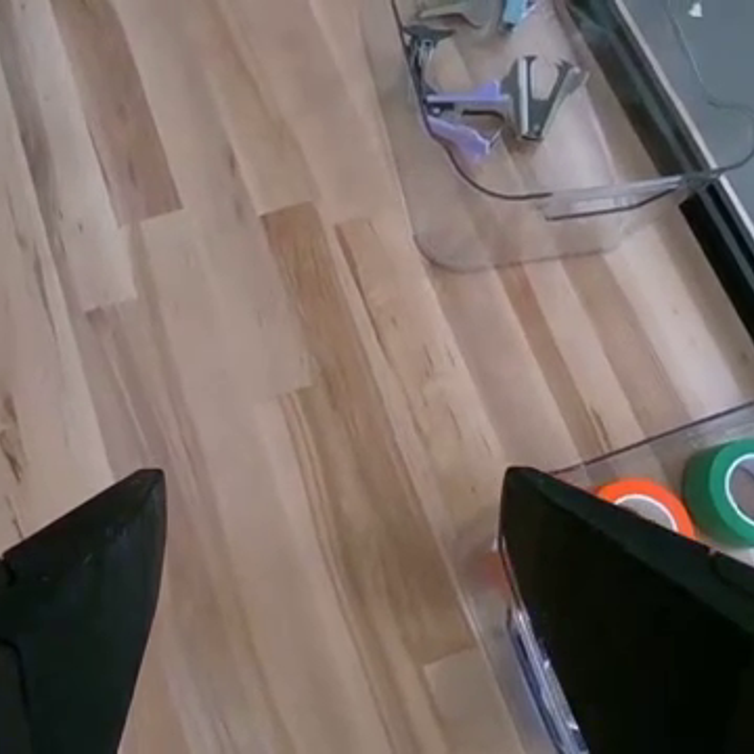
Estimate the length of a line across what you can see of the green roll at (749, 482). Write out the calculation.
Physical size ≈ 6.1 cm
Endpoints: (749, 438), (749, 545)
Size in pixels = 545 - 438 = 107 px
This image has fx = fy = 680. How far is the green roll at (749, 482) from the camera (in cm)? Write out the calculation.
Distance from the camera = focal length · physical size / size in pixels = 680 · 6.1 / 107 = 38.8 cm
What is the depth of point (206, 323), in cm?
41.8
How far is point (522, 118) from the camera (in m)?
0.46
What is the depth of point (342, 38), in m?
0.48
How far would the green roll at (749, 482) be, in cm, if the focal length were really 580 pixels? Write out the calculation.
Distance from the camera = focal length · physical size / size in pixels = 580 · 6.1 / 107 = 33.1 cm
